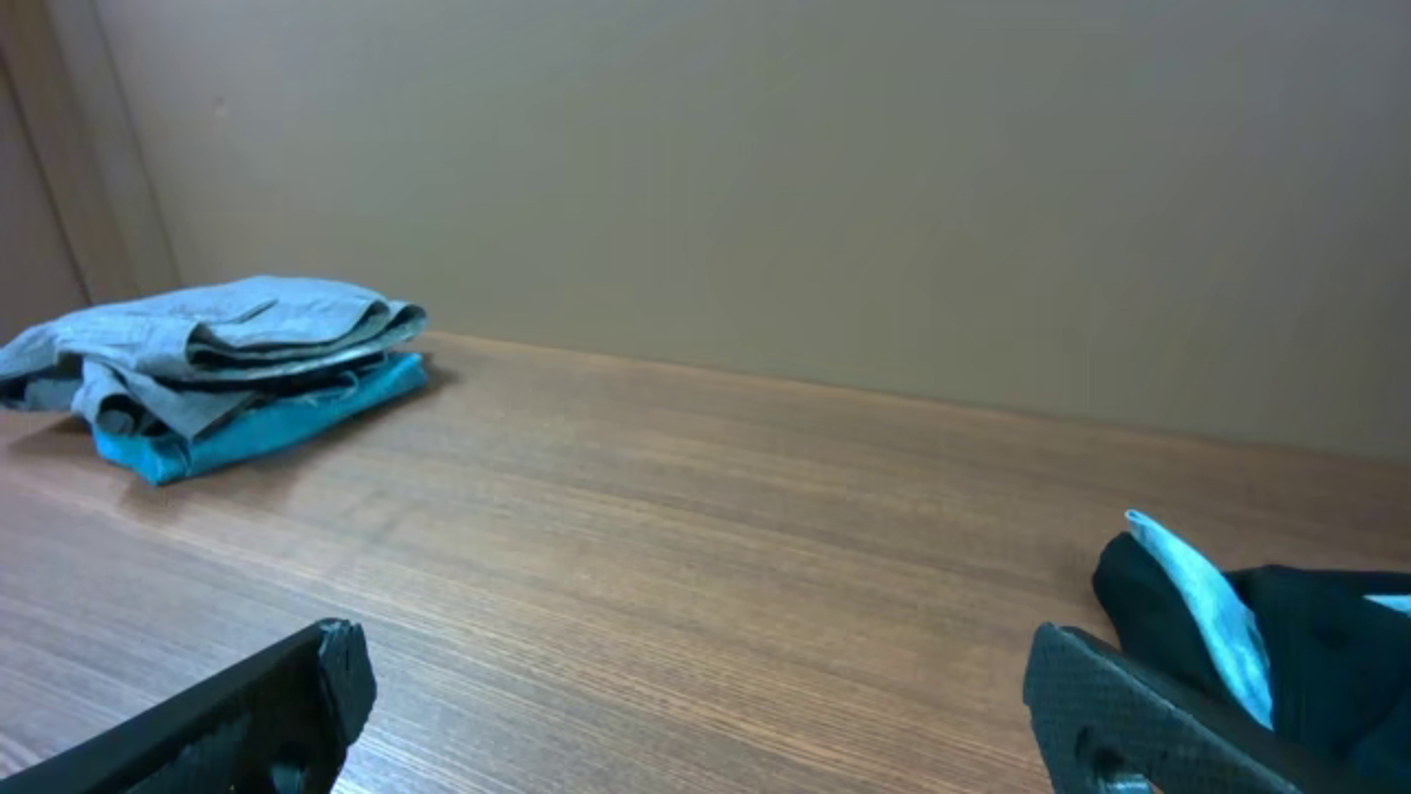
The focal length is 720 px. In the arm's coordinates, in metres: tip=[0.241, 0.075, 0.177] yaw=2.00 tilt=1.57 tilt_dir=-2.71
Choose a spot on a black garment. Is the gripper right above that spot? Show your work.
Black garment: pixel (1334, 636)
Where the gripper would land: below the picture
Gap right in the picture ≈ 0.283 m
Gap up in the picture ≈ 0.177 m
Picture right, in the arm's axes = (cos(yaw), sin(yaw)) = (cos(2.00), sin(2.00)) = (-0.416, 0.909)
Picture up, in the arm's axes = (-sin(yaw), cos(yaw)) = (-0.909, -0.416)
Move = gap right × picture right + gap up × picture up = 0.283 × (-0.416, 0.909) + 0.177 × (-0.909, -0.416) = (-0.279, 0.184) m
New position = tip + move = (0.241, 0.075) + (-0.279, 0.184) = (-0.038, 0.259) m
Length of the move = √((-0.279)² + 0.184²) = 0.334 m
Lined up (within 0.02 m)? 0.334 ≥ 0.02, so no
